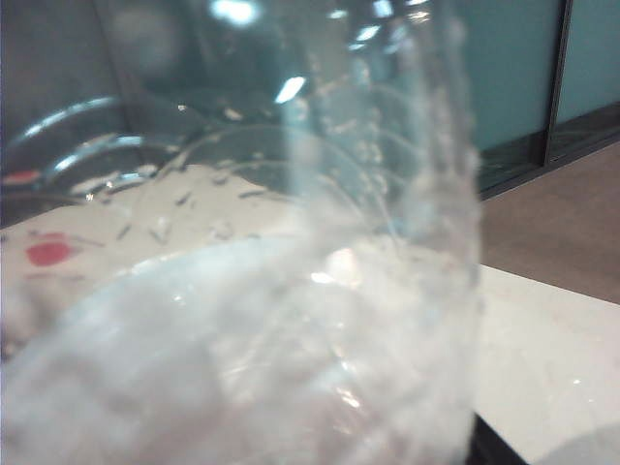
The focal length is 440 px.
- How far off is the surface at <528, 306> from whoever took this picture, in cm?
- approximately 26.2 cm
- How far off is the surface at <584, 325> from whoever took this picture, in cm?
- approximately 24.2 cm
- How far off is the surface at <523, 378> from whoever took this picture, in cm?
- approximately 21.6 cm
- How far off is the surface at <556, 439> from whoever took this picture, in cm?
- approximately 18.6 cm
- How far off is the surface at <530, 431> from whoever took this picture, in cm?
- approximately 19.1 cm
